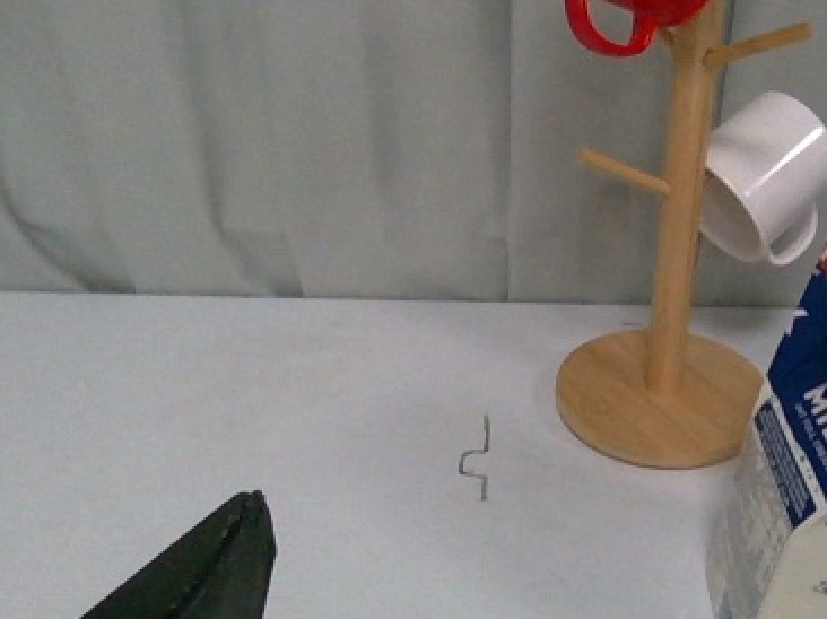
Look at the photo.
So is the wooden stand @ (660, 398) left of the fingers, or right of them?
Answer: Right.
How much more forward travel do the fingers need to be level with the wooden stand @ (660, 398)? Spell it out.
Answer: Thirty-five centimetres.
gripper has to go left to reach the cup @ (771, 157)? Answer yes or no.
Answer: No.
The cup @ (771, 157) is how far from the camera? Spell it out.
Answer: Forty-six centimetres.
